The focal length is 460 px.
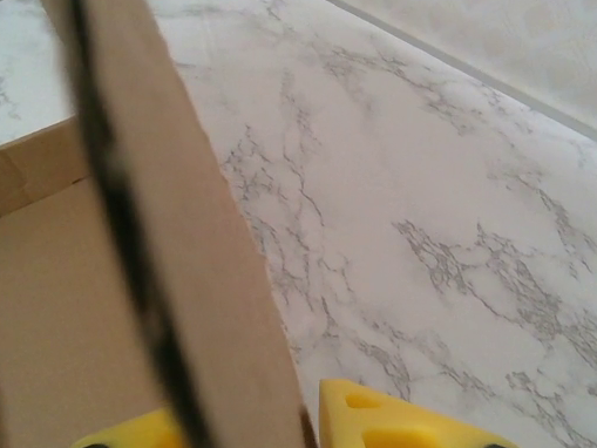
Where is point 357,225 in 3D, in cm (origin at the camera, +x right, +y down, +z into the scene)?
(4.0, 0.1, 32.1)

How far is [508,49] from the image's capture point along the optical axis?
0.403m

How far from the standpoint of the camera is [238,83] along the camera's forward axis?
42.4cm

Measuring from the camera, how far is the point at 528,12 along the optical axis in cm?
37.0

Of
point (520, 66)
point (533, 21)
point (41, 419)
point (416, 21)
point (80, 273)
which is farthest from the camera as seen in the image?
point (416, 21)

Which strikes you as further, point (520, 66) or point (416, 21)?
point (416, 21)

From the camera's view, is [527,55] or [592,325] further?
[527,55]

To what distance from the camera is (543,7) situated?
35.8 centimetres

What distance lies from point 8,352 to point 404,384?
0.780 feet

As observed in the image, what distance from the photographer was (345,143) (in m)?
0.369

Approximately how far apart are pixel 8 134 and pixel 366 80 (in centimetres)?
32.2

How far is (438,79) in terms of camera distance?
0.411 m

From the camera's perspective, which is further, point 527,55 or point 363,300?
point 527,55

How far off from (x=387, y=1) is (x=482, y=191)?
0.257m

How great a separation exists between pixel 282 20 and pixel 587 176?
1.068ft

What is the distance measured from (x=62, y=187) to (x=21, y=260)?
0.064 m

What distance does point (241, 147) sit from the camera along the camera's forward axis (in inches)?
14.72

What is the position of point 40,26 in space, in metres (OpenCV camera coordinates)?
(-0.290, -0.222, 0.509)

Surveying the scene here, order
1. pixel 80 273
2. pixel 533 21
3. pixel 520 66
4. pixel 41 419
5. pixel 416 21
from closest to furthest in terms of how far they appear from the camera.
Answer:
pixel 41 419
pixel 80 273
pixel 533 21
pixel 520 66
pixel 416 21

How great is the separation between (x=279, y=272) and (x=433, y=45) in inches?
11.34

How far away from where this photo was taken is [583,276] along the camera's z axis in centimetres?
28.7

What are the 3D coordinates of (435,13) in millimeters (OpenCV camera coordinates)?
(131, -202, 440)

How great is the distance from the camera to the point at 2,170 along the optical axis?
31.6cm
